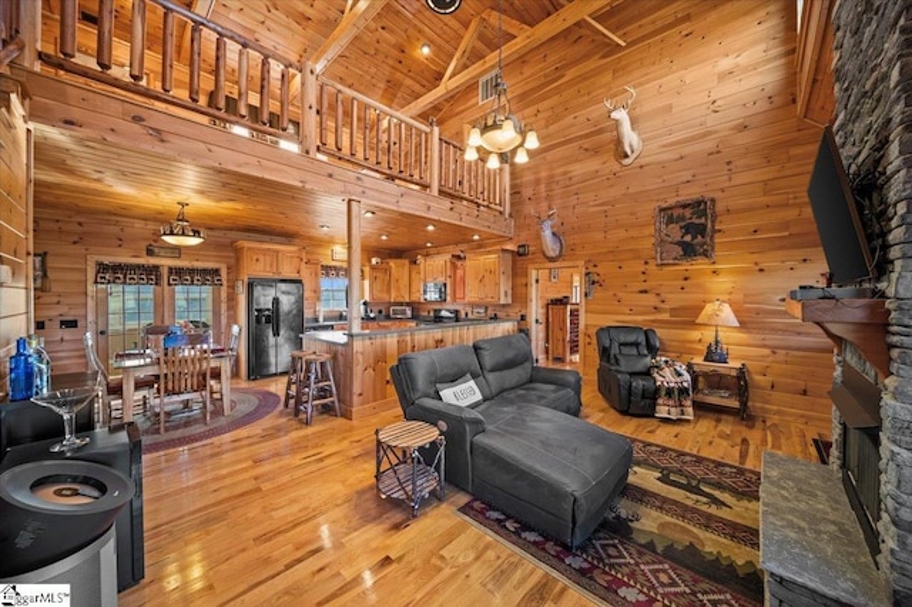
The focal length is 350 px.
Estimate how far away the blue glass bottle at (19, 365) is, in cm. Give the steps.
Edge pixels: (21, 337), (21, 400)
Physical span: about 32.2 cm
Span in pixels = 400 - 337 = 63 px
Depth = focal length * physical span / span in pixels = 350 * 32.2 / 63 = 178.9 cm
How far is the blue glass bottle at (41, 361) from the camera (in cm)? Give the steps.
Edge pixels: (34, 334), (41, 394)
Physical span: about 32.6 cm
Span in pixels = sqrt((41 - 34)^2 + (394 - 334)^2) = 60 px
Depth = focal length * physical span / span in pixels = 350 * 32.6 / 60 = 190.2 cm
